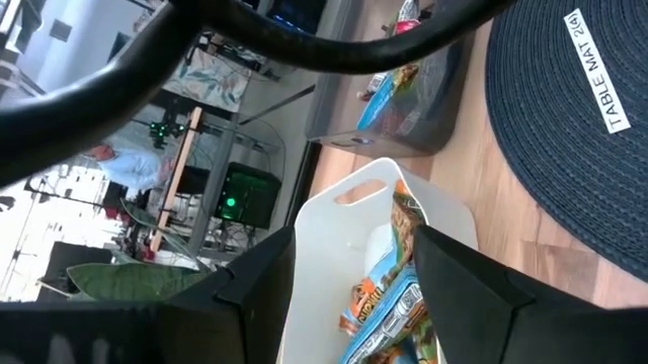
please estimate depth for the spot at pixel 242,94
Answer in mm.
4442 mm
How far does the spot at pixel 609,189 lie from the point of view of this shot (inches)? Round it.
7 in
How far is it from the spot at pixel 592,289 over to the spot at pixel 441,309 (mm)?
147 mm
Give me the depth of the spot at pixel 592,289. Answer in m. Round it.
0.17 m
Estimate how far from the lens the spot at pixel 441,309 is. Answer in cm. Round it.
8 cm
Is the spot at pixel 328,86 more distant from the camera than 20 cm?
yes
